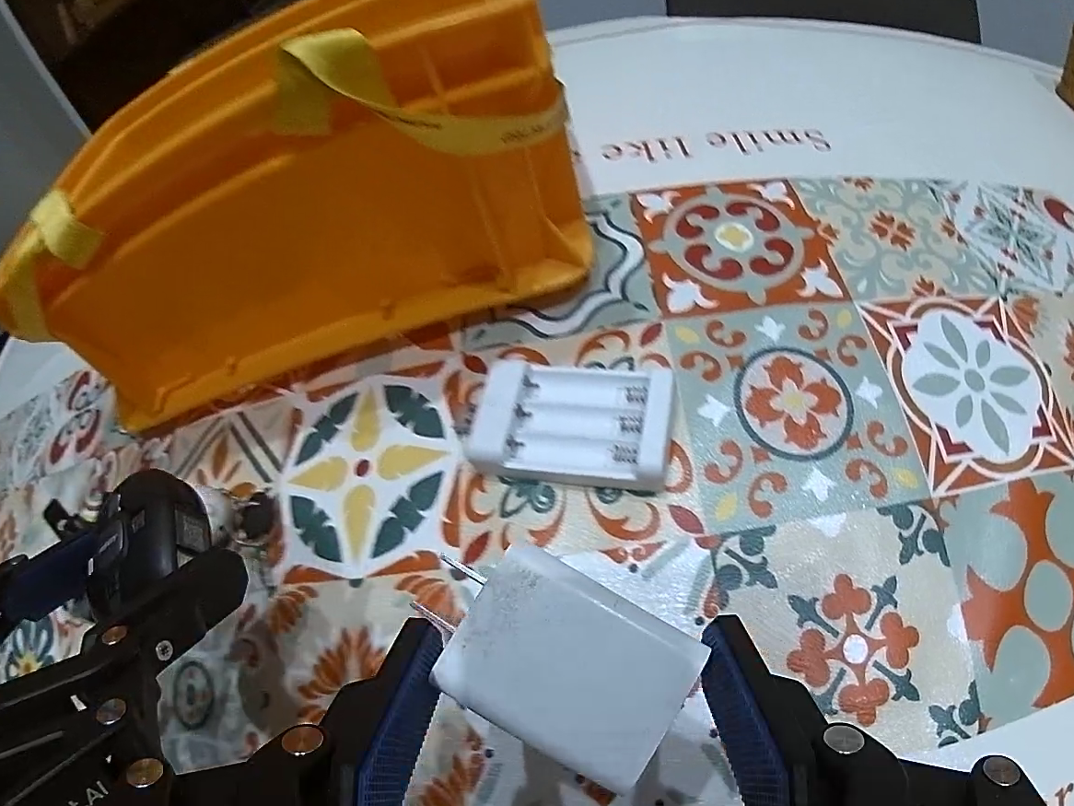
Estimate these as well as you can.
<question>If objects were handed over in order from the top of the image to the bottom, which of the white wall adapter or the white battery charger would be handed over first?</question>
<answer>The white battery charger</answer>
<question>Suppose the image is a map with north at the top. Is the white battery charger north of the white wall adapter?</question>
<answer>Yes</answer>
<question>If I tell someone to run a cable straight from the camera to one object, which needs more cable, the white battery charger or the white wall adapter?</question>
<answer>The white battery charger</answer>
